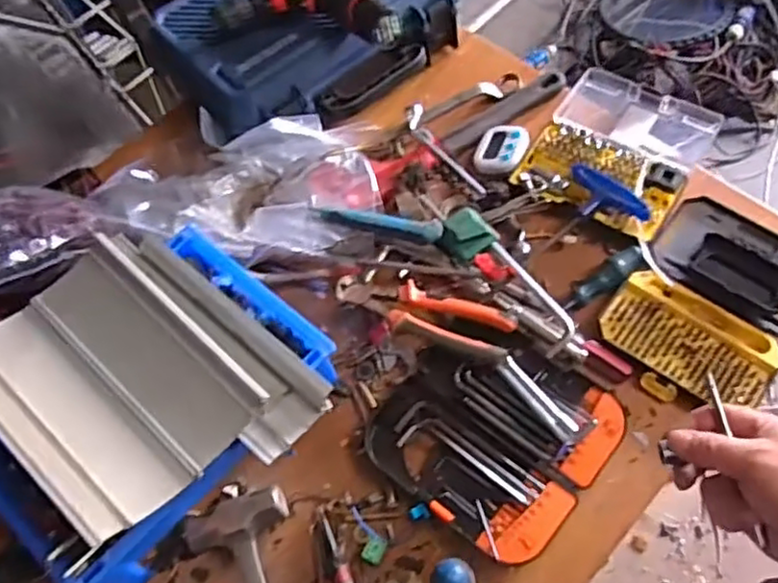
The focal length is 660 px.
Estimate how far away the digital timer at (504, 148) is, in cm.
83.4
